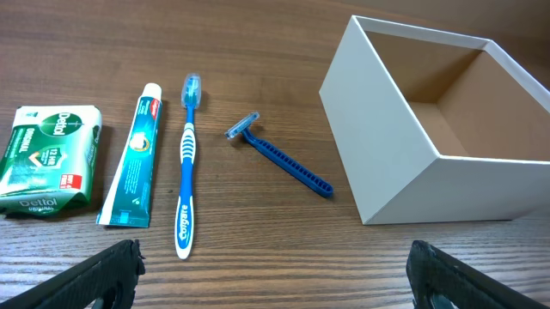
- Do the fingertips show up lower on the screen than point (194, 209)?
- Yes.
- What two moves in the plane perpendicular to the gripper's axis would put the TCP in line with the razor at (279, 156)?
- It's 0.4 centimeters to the right and 4.8 centimeters down.
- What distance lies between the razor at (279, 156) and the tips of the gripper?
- I'd put it at 17.7 centimeters.
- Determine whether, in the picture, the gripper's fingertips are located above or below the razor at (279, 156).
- In the picture, the gripper's fingertips are below the razor at (279, 156).
